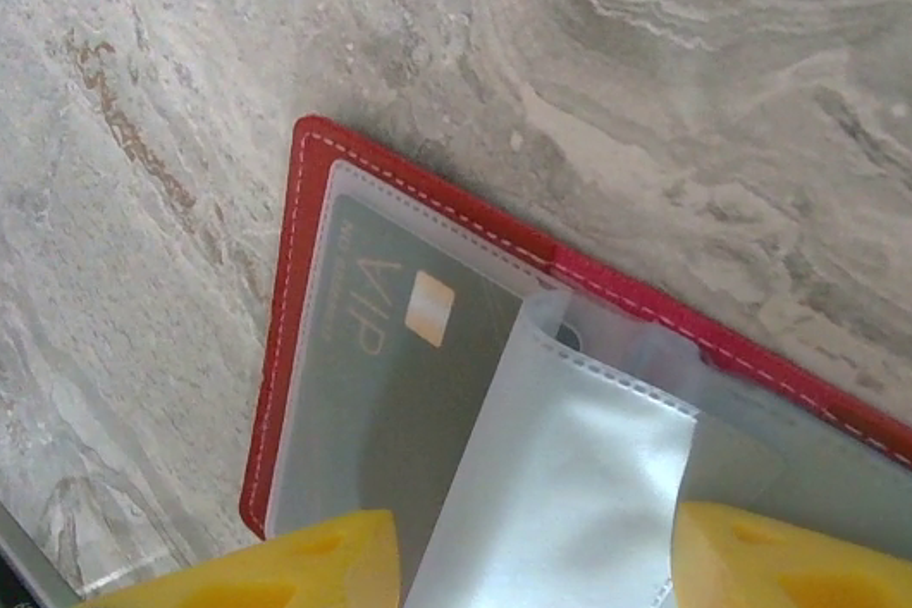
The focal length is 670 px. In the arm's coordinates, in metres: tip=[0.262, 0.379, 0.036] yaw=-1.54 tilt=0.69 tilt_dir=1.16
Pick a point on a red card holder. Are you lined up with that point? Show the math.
Red card holder: at (322, 143)
Going straight down, the gripper lands at: (603, 488)
Offset right in the picture: about -0.057 m
Offset up in the picture: about 0.057 m
Picture right, in the arm's axes = (cos(yaw), sin(yaw)) = (cos(-1.54), sin(-1.54)) = (0.031, -1.000)
Picture up, in the arm's axes = (-sin(yaw), cos(yaw)) = (1.000, 0.031)
Move = offset right * picture right + offset up * picture up = -0.057 * (0.031, -1.000) + 0.057 * (1.000, 0.031) = (0.055, 0.059) m
Goal = tip + move = (0.262, 0.379) + (0.055, 0.059) = (0.317, 0.438) m
Distance to move = sqrt(0.055^2 + 0.059^2) = 0.081 m
Lined up (within 0.02 m)? 0.081 >= 0.02, so no
